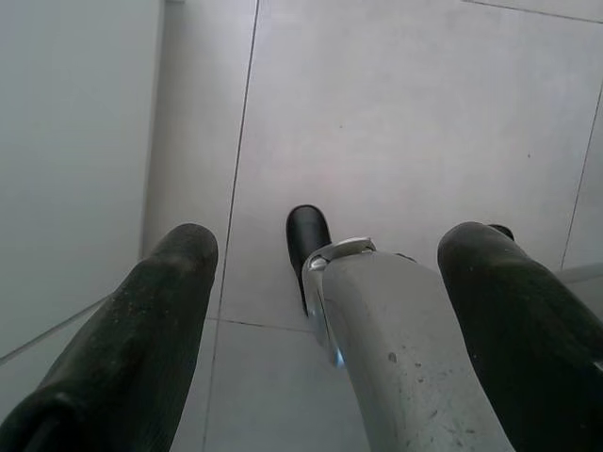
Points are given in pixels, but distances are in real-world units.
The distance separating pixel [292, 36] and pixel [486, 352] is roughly 60.6 cm.
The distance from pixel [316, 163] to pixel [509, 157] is 31.8 cm.
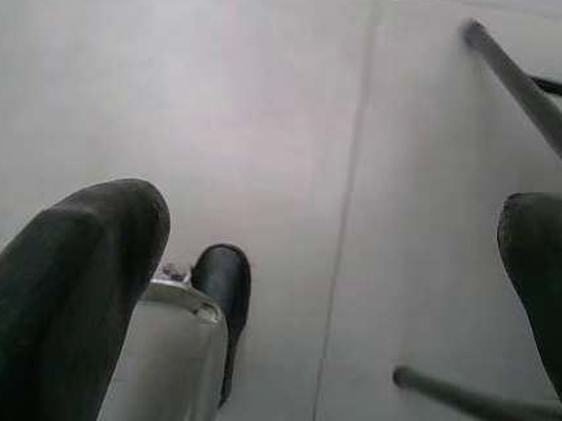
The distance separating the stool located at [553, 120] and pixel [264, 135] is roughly 33.8 cm.
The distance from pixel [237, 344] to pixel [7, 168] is 34.8 cm.
